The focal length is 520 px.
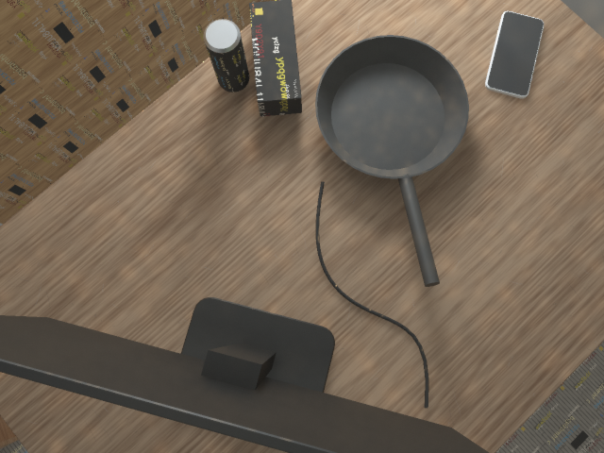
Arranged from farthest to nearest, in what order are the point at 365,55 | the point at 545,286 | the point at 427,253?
the point at 365,55, the point at 545,286, the point at 427,253

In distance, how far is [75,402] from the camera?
77.2 centimetres

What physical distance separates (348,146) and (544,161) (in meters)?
0.316

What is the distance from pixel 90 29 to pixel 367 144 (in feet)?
2.254

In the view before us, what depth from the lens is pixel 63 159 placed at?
1.415 meters

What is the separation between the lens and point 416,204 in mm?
775

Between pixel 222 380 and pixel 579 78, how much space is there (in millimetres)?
762

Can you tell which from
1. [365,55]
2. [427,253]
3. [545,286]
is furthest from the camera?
[365,55]

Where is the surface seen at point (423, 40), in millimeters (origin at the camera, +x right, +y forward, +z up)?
(206, 883, 316)

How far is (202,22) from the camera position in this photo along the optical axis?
138.4cm

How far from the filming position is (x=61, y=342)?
1.621 feet

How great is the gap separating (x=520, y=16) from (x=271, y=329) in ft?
2.187

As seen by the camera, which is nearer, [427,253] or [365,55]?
[427,253]

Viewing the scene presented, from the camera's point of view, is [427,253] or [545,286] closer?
[427,253]

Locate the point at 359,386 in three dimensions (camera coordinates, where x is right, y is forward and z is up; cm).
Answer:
(8.5, 77.5, -23.8)

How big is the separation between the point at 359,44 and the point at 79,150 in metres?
0.931

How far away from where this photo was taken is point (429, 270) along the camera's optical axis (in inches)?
28.96

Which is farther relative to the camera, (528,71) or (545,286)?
(528,71)

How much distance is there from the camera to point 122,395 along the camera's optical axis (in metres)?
0.341

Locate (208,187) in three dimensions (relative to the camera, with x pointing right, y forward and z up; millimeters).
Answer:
(-151, 835, 63)

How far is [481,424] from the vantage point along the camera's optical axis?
764mm

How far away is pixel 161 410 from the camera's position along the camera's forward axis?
1.112 ft

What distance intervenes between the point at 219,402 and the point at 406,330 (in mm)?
445
